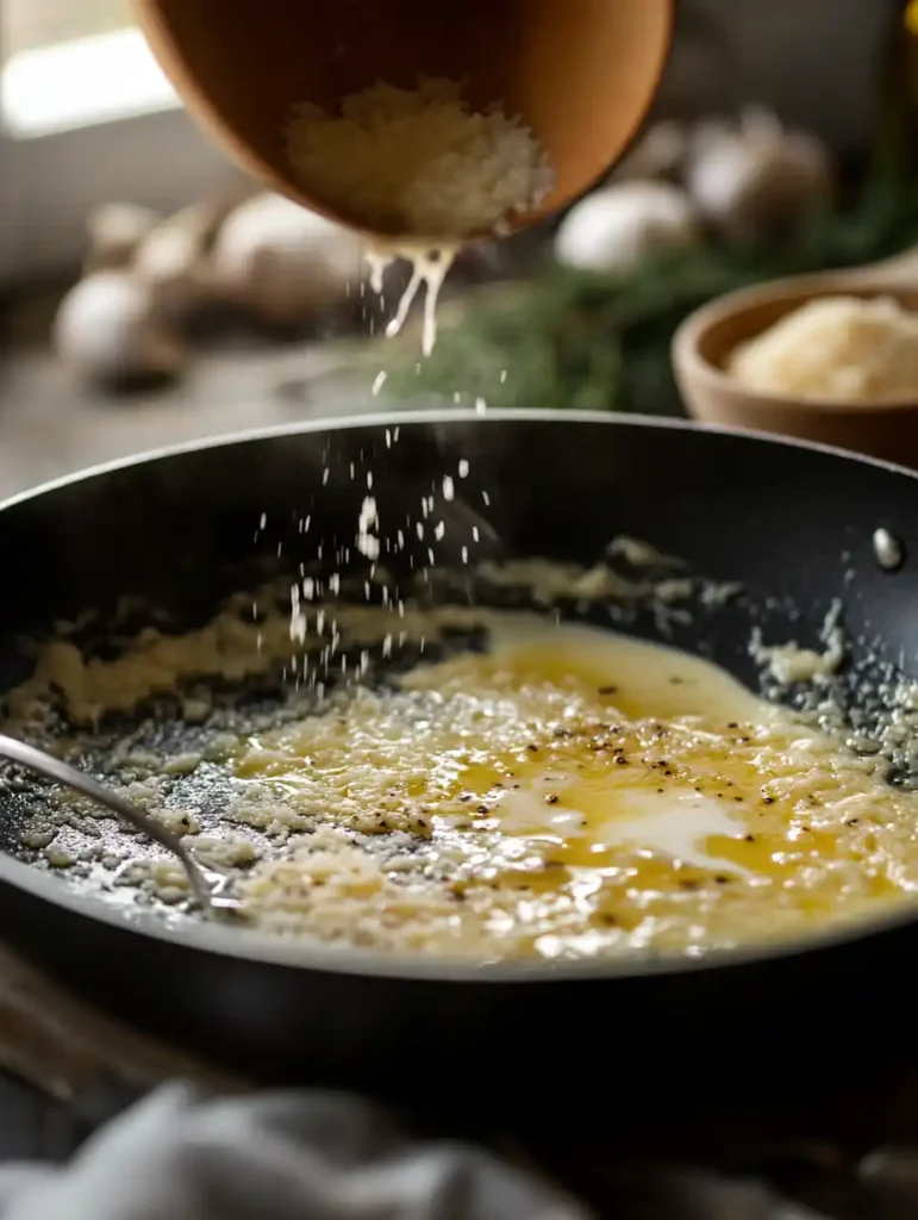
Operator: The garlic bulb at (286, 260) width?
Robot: approx. 2.0 inches
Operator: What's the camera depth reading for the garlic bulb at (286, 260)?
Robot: approx. 30.7 inches
